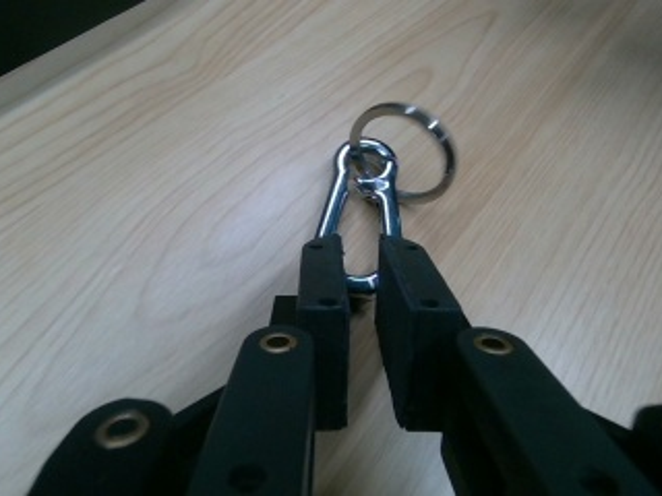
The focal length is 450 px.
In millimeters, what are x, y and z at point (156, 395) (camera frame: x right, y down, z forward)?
(-38, 32, 97)

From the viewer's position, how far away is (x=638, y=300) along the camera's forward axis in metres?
0.12

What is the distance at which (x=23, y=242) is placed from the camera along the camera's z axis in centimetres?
10.9

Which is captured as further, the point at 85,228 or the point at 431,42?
the point at 431,42

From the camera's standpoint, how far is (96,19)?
0.15 metres

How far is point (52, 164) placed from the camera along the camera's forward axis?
0.12 meters

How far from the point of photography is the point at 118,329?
10.3 centimetres

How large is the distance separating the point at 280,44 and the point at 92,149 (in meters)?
0.07

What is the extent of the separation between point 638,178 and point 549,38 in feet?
0.22

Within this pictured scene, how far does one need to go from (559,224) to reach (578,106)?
0.177ft

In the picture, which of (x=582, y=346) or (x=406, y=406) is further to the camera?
(x=582, y=346)

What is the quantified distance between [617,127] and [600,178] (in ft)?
0.09

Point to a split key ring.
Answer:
[402,149]

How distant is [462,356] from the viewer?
0.205ft

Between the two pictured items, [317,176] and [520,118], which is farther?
[520,118]

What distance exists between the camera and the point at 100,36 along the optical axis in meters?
0.15

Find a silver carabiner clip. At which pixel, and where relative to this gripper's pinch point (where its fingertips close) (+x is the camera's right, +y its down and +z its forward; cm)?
(358, 211), offset (0.1, -1.7, 0.4)

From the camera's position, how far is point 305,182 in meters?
0.13

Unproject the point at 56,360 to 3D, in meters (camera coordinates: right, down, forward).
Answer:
(-0.061, 0.025, 0.098)
